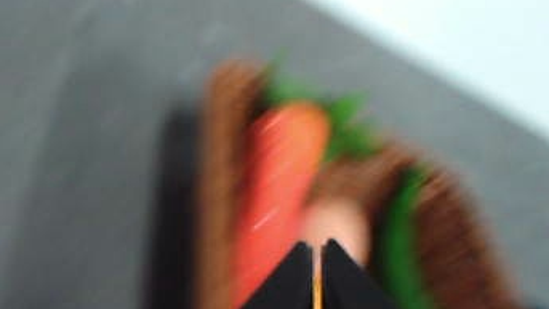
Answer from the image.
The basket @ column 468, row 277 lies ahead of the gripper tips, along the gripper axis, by 0.25 m.
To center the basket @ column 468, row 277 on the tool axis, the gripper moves 0.09 m to the right and 0.18 m down.
